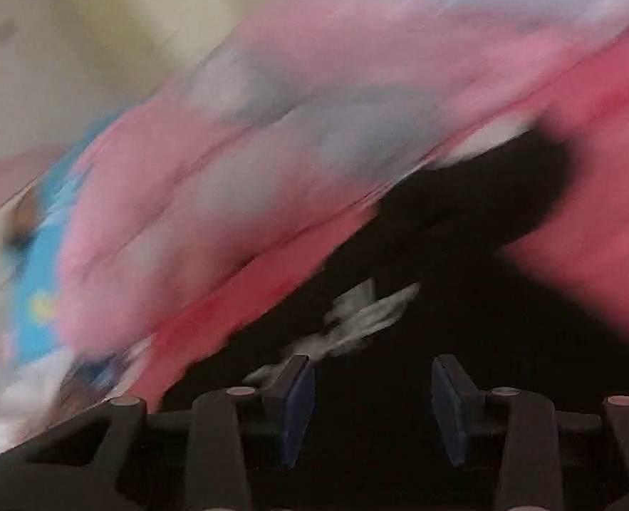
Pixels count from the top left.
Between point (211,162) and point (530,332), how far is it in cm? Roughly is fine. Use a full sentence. Point (530,332) and point (211,162) sit about 47 centimetres from each other.
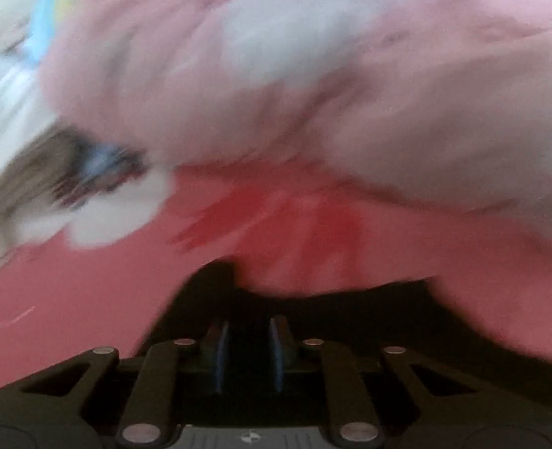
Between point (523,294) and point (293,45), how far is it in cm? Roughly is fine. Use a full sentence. Point (293,45) and point (523,294) sit about 19 centimetres from each other.
